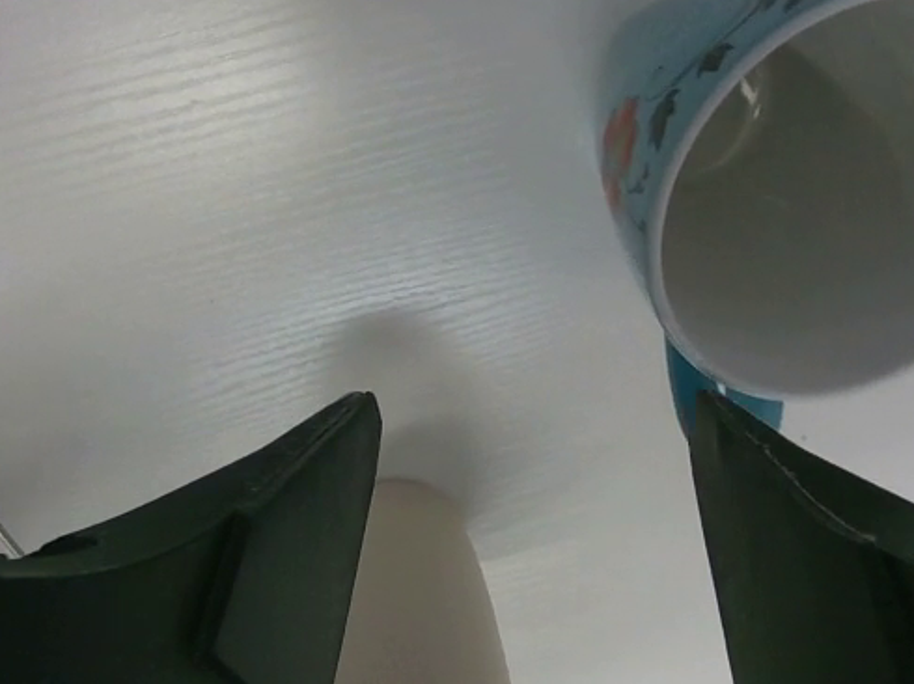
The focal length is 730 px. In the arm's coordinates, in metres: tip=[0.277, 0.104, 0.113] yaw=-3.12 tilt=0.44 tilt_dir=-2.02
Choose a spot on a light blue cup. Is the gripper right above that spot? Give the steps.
Light blue cup: pixel (838, 142)
Going straight down, the gripper lands at: (471, 238)
Error right in the image ≈ 0.094 m
Error up in the image ≈ 0.037 m
Image right, in the arm's axes = (cos(yaw), sin(yaw)) = (cos(-3.12), sin(-3.12)) = (-1.000, -0.022)
Image up, in the arm's axes = (-sin(yaw), cos(yaw)) = (0.022, -1.000)
Move = error right · image right + error up · image up = 0.094 · (-1.000, -0.022) + 0.037 · (0.022, -1.000) = (-0.093, -0.039) m
New position = tip + move = (0.277, 0.104) + (-0.093, -0.039) = (0.184, 0.065) m
Distance to move = √((-0.093)² + (-0.039)²) = 0.101 m
Lined up (within 0.02 m)? 0.101 ≥ 0.02, so no
